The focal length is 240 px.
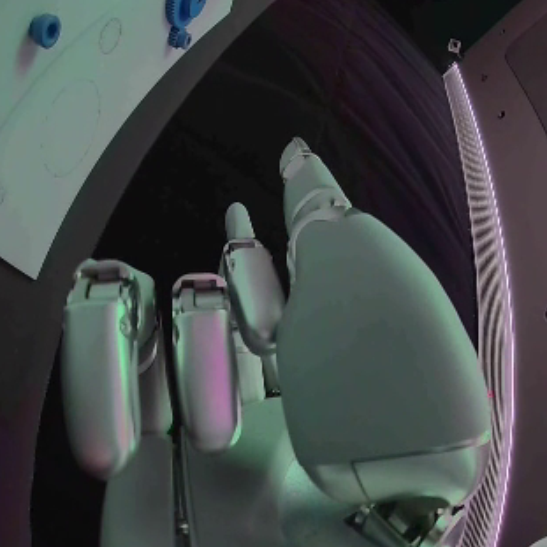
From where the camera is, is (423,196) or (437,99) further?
(437,99)

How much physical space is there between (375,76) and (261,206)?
1147 millimetres

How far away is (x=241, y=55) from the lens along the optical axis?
0.711 metres

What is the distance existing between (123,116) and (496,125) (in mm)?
2447

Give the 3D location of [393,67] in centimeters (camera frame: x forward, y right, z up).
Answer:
(132.7, 85.0, 121.3)

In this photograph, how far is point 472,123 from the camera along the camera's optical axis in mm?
1531

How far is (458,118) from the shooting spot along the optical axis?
5.634ft

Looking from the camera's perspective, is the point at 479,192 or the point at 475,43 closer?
the point at 479,192

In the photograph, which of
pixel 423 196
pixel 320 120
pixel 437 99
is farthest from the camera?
pixel 437 99

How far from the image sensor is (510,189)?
1.047 m

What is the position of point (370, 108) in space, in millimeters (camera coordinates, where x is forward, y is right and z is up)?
(997, 470, 661)

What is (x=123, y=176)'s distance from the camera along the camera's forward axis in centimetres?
27.5

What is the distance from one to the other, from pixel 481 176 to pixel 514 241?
0.598 meters

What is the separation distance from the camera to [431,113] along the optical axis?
1456mm

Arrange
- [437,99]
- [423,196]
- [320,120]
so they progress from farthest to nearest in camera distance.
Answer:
[437,99], [423,196], [320,120]

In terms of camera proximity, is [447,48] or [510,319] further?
[447,48]

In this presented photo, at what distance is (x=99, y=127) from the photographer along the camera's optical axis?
168 millimetres

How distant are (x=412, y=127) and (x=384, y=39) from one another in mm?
894

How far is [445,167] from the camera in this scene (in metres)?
1.287

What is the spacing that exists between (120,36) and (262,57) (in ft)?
2.647

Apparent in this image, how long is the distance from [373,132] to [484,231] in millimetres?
1009

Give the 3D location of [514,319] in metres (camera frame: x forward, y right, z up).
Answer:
(0.831, 1.256, -0.221)

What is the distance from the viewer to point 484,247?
1131mm
